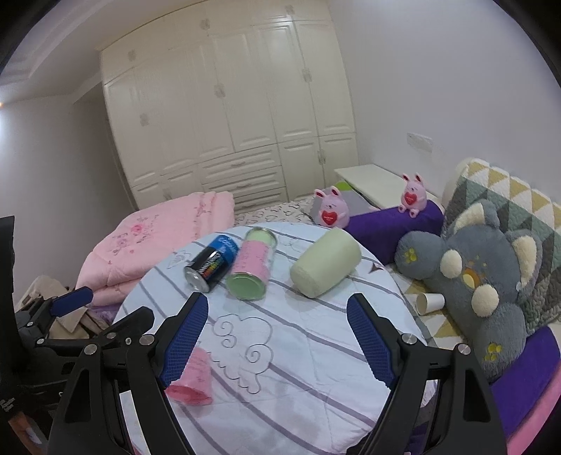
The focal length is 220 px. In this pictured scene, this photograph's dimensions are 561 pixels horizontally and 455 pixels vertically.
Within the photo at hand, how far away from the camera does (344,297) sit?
1.025 feet

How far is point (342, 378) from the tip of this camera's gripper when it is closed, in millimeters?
164

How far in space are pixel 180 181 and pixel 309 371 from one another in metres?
2.072

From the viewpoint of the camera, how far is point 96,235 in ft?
6.925

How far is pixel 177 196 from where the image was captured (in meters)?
1.974

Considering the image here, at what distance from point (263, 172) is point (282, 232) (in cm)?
158.3

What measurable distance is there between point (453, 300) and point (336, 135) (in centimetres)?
178.6

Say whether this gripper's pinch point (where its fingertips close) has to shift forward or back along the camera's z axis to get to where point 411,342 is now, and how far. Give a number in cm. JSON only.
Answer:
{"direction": "back", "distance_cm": 6.2}

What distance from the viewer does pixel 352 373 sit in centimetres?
20.7

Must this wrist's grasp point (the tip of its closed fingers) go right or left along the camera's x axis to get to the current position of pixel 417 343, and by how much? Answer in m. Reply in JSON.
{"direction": "right", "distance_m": 0.056}

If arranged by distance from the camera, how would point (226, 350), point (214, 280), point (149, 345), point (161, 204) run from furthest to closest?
point (161, 204), point (214, 280), point (226, 350), point (149, 345)

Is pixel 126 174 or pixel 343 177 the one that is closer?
pixel 343 177

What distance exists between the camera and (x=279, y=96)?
5.262 ft

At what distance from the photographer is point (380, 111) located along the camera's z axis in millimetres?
1272

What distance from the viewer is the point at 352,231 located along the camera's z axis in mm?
713

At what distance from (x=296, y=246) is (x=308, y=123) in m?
1.714

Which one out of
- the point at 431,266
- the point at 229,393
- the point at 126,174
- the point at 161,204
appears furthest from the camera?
the point at 126,174

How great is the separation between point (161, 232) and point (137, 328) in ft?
3.636

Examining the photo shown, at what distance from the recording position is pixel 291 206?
160.8cm

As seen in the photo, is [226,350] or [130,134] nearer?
[226,350]

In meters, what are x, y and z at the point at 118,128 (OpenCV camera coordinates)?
(-1.569, -1.112, 1.510)

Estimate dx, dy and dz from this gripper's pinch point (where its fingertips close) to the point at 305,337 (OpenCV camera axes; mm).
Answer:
(37, 94, 139)

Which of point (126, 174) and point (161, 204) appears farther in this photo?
point (126, 174)

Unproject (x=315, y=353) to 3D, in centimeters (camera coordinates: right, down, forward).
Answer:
(5.0, 14.3, 24.4)

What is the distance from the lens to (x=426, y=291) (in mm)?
622

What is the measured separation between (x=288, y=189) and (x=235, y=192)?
51.2 centimetres

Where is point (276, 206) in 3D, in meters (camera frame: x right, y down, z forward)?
(0.003, -0.259, 1.663)
